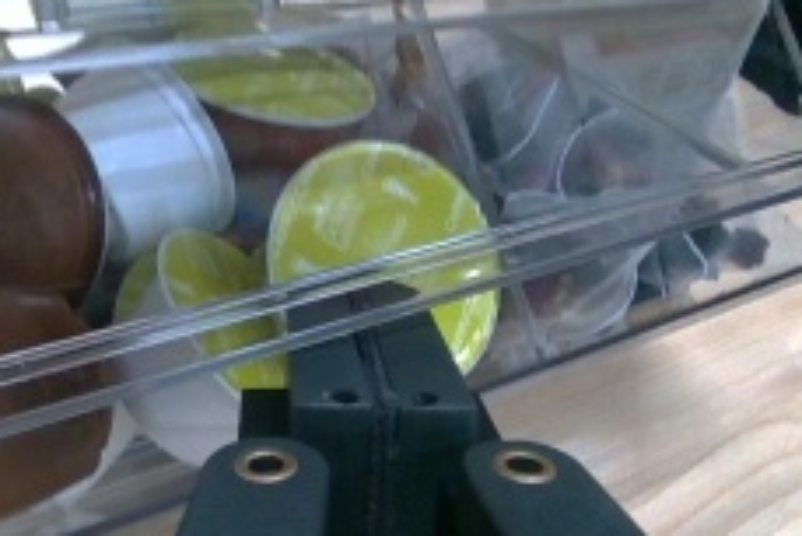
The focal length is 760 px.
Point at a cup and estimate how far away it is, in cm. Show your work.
Pixel: (134, 110)
Edges: (100, 171), (216, 132)
Size in pixels = sqrt((216 - 100)^2 + (171 - 132)^2) = 122 px
Actual size: about 2.7 cm
Depth = focal length * actual size / size in pixels = 760 * 2.7 / 122 = 16.8 cm
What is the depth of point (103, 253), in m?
0.17
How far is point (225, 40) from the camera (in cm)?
17.6
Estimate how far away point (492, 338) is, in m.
0.16
